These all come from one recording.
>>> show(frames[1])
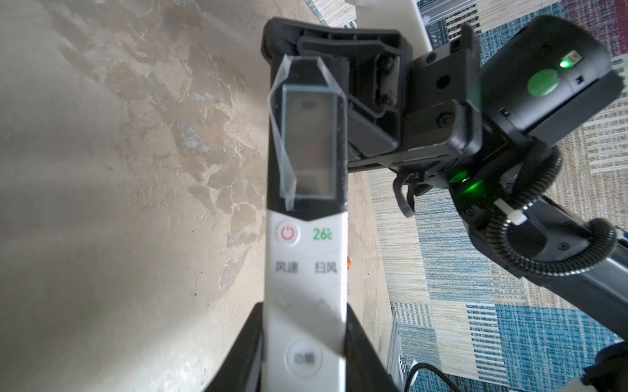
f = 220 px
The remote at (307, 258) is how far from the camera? 72 mm
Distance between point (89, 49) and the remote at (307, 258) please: 137 mm
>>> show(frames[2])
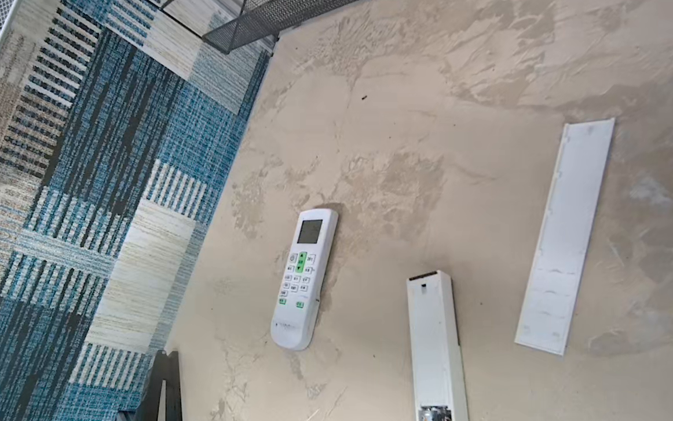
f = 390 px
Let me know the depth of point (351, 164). 461 mm
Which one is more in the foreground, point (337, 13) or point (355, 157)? point (355, 157)
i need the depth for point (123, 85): 637 mm
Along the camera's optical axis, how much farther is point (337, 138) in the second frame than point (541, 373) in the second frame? 243 mm
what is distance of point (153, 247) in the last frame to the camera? 684 mm
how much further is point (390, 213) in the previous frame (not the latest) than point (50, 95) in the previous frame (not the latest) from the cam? 551 mm
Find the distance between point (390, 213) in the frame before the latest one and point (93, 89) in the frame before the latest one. 657 mm
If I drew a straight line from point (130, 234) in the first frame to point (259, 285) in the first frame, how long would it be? 102 mm
